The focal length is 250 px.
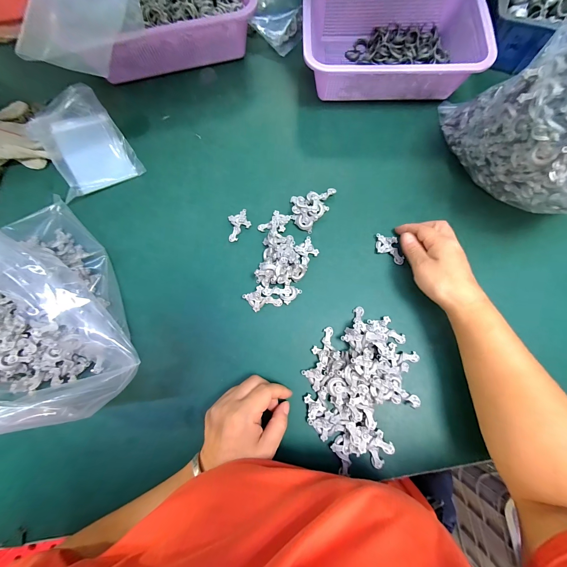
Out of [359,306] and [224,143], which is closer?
[359,306]

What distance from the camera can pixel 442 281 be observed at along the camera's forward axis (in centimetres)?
27.9

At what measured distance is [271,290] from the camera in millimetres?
337

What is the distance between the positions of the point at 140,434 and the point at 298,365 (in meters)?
0.206

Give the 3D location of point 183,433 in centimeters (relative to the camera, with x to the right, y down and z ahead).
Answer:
(-12.1, 18.1, 30.8)

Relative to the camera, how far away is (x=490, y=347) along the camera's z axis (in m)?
0.249

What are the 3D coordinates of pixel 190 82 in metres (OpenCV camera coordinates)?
(-0.163, -0.352, 0.445)

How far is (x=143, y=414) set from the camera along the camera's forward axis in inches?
12.10

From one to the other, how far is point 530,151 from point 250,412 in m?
0.396

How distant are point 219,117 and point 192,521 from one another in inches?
20.19

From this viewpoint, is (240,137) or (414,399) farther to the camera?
(240,137)

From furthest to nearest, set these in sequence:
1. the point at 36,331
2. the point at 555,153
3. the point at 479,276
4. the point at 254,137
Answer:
the point at 254,137 → the point at 479,276 → the point at 36,331 → the point at 555,153

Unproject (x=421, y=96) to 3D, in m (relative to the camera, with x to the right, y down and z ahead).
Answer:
(0.218, -0.295, 0.401)

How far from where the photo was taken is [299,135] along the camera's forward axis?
40.7 centimetres

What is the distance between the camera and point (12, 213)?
1.315 feet

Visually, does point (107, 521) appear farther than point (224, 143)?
No

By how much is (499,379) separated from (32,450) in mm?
521

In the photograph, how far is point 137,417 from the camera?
306mm

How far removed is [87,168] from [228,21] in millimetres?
306

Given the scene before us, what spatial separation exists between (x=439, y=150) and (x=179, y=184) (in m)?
0.406

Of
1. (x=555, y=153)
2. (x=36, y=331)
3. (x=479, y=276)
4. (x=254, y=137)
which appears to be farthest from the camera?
(x=254, y=137)

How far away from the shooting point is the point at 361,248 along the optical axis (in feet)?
1.175

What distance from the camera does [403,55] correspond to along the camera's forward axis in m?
0.414
